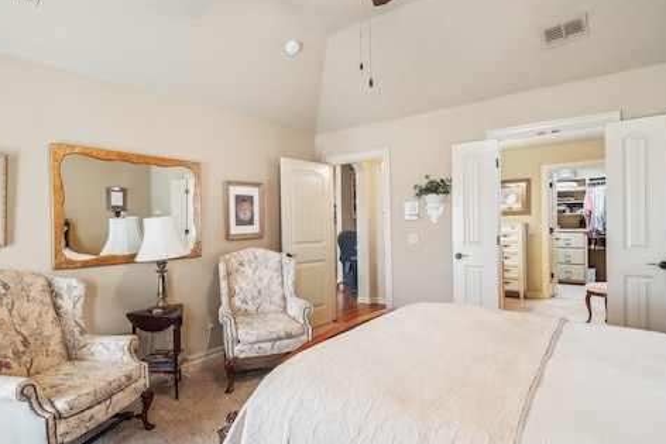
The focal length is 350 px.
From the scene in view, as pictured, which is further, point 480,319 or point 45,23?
point 45,23

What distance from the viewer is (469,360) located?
1381mm

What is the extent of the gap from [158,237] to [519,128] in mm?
3310

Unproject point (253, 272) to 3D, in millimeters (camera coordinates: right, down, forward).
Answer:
(-773, 492, 3388)

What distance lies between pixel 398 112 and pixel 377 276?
2.85 m

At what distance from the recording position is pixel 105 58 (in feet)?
8.66

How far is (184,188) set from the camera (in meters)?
3.27

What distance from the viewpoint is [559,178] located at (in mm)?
7149

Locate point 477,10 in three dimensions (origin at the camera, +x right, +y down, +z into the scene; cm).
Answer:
(115, -169, 288)

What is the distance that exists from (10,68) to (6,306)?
1.57 metres

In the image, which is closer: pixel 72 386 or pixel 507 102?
pixel 72 386

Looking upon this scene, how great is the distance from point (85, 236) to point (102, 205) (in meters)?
0.27

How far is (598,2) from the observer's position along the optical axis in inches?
102

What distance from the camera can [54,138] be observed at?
2.50 m

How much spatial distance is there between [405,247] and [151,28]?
313cm

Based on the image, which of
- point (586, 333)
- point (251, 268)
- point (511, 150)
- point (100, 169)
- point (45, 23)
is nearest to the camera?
point (586, 333)

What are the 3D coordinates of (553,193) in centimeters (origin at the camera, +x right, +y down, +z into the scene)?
(358, -45, 584)

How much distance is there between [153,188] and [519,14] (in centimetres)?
330

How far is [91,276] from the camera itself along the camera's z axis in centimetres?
268

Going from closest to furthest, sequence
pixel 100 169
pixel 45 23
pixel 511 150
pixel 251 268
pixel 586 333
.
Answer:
pixel 586 333
pixel 45 23
pixel 100 169
pixel 251 268
pixel 511 150

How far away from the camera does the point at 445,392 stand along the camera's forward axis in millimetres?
1108

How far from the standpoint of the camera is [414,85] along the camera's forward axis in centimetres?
362

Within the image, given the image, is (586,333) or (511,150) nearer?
(586,333)
